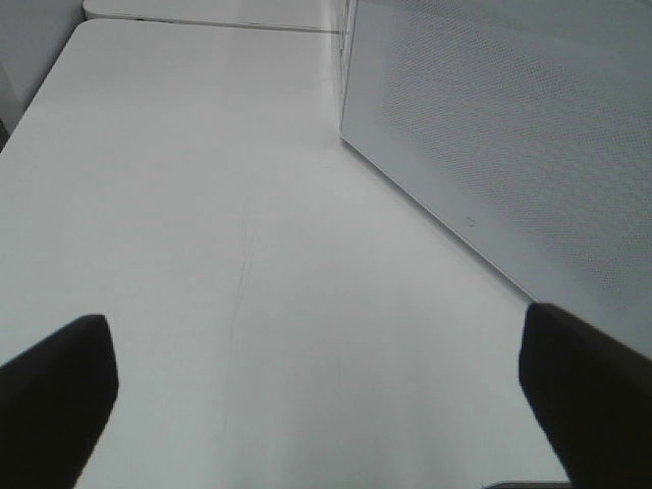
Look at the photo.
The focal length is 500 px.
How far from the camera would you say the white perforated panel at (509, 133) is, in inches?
approximately 15 in
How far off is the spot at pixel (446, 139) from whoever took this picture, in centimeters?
approximately 43 cm
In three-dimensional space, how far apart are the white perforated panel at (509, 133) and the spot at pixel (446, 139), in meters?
approximately 0.06 m
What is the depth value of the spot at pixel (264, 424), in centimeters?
approximately 36 cm
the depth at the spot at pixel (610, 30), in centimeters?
approximately 29 cm
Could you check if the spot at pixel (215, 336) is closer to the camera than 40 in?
yes
